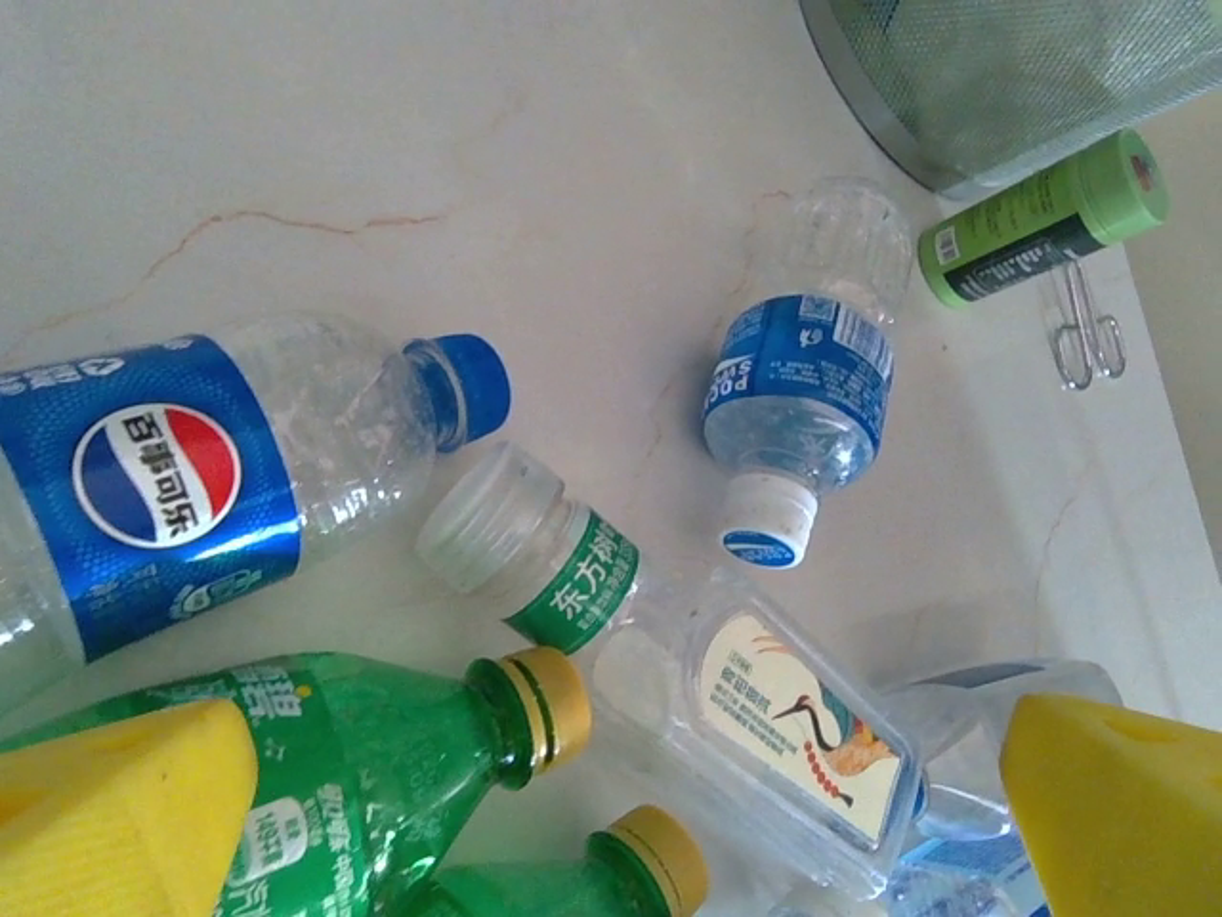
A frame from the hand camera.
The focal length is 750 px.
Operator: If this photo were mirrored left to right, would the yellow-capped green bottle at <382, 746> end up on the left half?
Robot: no
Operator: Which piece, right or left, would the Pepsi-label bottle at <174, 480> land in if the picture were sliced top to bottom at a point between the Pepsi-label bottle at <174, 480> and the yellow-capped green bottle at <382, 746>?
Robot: left
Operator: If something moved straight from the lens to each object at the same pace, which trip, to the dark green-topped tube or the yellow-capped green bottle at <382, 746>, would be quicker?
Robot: the yellow-capped green bottle
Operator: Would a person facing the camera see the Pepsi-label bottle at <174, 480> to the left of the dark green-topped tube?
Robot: no
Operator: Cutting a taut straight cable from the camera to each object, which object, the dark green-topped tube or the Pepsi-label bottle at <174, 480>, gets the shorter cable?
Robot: the Pepsi-label bottle
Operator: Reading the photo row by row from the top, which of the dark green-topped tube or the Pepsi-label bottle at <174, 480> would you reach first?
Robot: the dark green-topped tube
